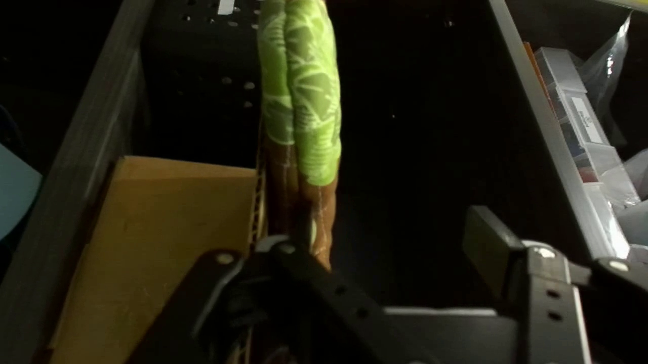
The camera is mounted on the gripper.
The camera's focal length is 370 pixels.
The distance between the lens and the surface at [546, 303] is 90 mm.
The distance between the lens and the surface at [561, 151] is 341 mm.
The distance between the lens and the surface at [403, 302] is 601 mm.
The distance between the lens and the surface at [487, 60] is 440 mm.
The distance between the lens and the surface at [506, 140] is 394 mm.
The distance between the lens and the surface at [236, 49] is 302 mm.
Along the camera's viewing axis, the cardboard box seen at [167, 242] is 225 mm out.
A straight line from the surface at [403, 302] to the cardboard box seen at [167, 242] would be 465 mm long.
